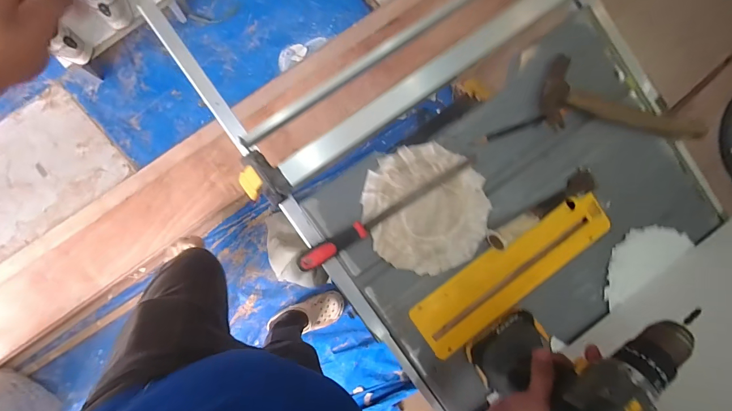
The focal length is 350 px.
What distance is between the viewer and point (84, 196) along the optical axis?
1251mm

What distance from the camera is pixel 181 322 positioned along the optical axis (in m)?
0.509

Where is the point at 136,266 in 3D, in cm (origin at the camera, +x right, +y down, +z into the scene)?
(-80.6, 21.7, 122.7)

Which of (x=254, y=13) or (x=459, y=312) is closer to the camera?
(x=459, y=312)

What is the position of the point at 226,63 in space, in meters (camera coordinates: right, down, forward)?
(-0.525, -0.535, 1.344)

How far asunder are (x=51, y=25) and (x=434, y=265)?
50.3cm

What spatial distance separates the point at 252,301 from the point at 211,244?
264 millimetres

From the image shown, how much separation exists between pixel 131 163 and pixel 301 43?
77.6cm

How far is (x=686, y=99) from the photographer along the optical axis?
60.70 inches

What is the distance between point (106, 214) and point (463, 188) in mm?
1254

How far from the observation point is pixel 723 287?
1.346ft

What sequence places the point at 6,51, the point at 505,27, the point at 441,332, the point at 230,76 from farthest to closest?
the point at 230,76, the point at 441,332, the point at 505,27, the point at 6,51

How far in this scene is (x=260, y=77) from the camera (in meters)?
1.354

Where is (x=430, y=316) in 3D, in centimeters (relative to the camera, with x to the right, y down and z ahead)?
(9.7, 16.8, 53.3)

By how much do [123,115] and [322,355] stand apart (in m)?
1.143

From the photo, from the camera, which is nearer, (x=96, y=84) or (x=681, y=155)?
(x=681, y=155)

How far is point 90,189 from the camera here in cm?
125.4

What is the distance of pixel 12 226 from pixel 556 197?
65.63 inches

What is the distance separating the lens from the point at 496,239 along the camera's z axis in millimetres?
524

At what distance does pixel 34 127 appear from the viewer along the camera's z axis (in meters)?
1.226

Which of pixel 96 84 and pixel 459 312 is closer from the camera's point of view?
pixel 459 312

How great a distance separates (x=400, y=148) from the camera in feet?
1.754

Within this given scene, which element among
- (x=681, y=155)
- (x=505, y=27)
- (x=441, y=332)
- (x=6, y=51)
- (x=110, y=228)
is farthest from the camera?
(x=110, y=228)
